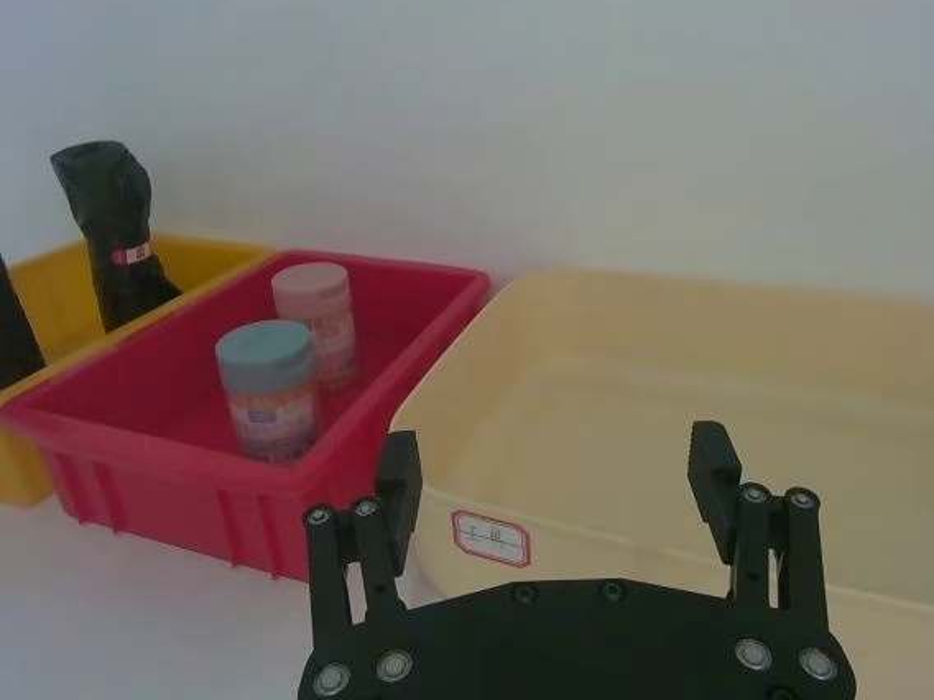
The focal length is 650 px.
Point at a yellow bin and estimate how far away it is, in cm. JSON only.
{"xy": [53, 281], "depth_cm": 50.6}
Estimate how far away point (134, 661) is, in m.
0.278
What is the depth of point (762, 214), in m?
0.418
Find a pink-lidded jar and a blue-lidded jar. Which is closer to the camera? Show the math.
Pink-lidded jar: at (313, 293), depth ≈ 41.6 cm
Blue-lidded jar: at (265, 359), depth ≈ 33.4 cm
Depths: 33.4 < 41.6
Closer to the camera: blue-lidded jar
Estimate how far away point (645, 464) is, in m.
0.388
